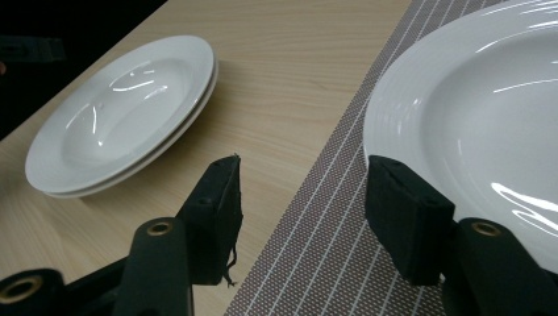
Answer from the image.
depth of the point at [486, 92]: 7 inches
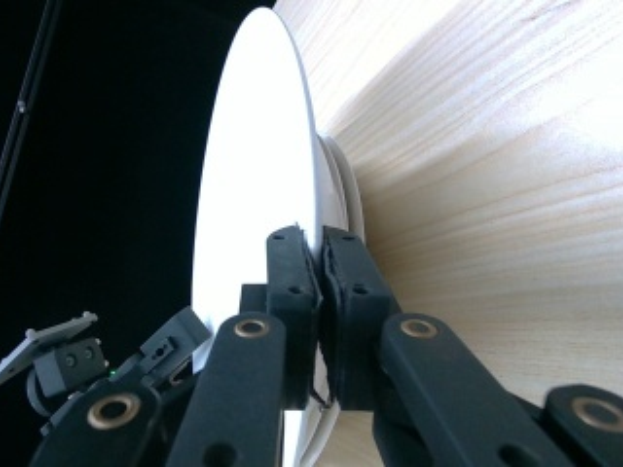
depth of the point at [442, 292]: 7 inches
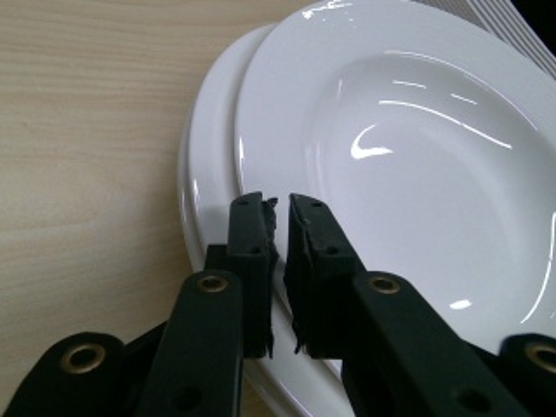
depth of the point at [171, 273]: 6 inches
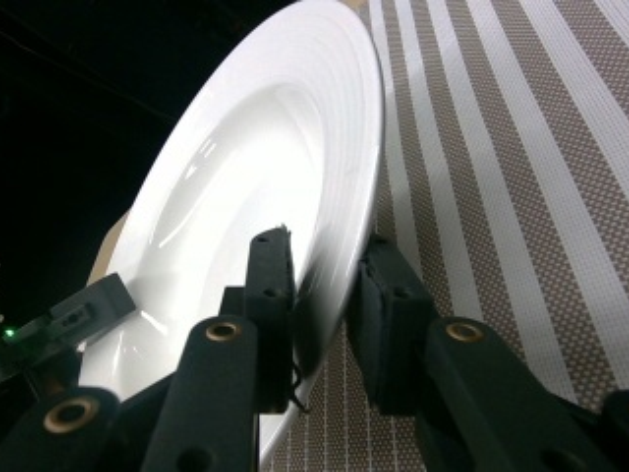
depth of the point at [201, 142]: 9 inches
